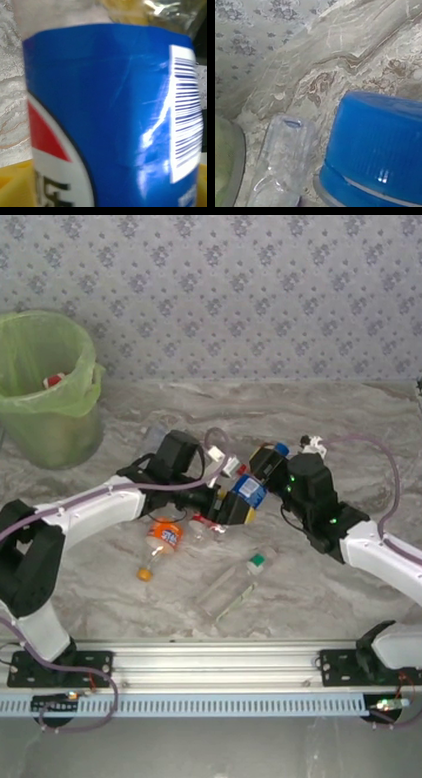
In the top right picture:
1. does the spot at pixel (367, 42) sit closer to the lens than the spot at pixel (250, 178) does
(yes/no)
Yes.
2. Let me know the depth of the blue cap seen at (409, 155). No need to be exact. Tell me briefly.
Roughly 63 mm from the viewpoint.
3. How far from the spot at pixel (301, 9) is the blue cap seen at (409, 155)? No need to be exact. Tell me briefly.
~541 mm
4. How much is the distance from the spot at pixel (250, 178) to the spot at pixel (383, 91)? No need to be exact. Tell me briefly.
I'd say 252 mm.
